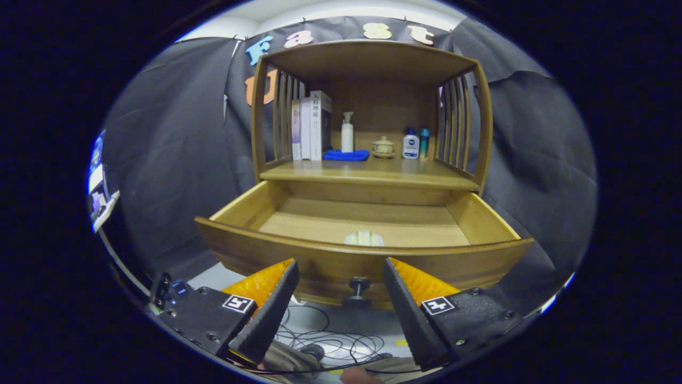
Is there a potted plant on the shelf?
No, there is no potted plant on the shelf.

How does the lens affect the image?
It gives a strongly curved, wide fisheye view with dark corners.

How far into the scene is the small lidded cup at (383, 146), counting from the camera (centimeters)? Answer in a sentence.
Along the camera's viewing axis, the small lidded cup at (383, 146) is 56.6 centimetres out.

Distance from camera to the slim teal bottle at (424, 141) minus distance to the surface at (328, 290): what is it (centimeters)? Answer in a sentence.
With the surface at (328, 290) set to zero depth, the slim teal bottle at (424, 141) sits at 39.8 centimetres.

What distance separates the surface at (297, 84) from the point at (373, 176) (centimeters)? Answer in a sentence.
The Euclidean distance from the surface at (297, 84) to the point at (373, 176) measures 49.0 centimetres.

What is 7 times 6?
7 times 6 is 42.

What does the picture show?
A fisheye view shows a two-jawed gripper in front of a wooden cabinet with an open drawer and a shelf holding books, bottles, a blue cloth and a small lidded pot.

